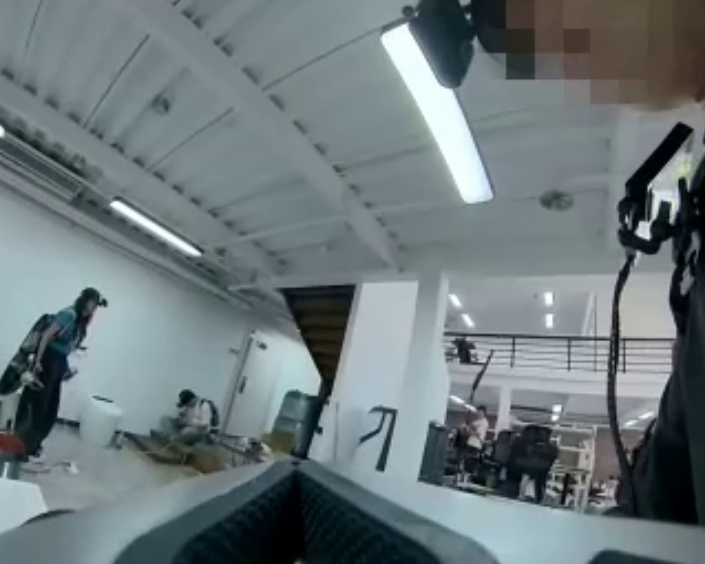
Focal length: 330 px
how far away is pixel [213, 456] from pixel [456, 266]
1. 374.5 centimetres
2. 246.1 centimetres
1
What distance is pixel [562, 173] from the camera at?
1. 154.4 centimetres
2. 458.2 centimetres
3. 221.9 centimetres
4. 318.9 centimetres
3
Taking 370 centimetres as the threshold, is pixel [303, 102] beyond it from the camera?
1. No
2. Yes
1
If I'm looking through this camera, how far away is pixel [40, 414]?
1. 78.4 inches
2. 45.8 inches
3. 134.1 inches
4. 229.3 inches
1
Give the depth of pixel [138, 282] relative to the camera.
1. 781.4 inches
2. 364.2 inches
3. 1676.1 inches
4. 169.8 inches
4
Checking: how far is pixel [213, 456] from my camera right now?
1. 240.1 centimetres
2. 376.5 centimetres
2
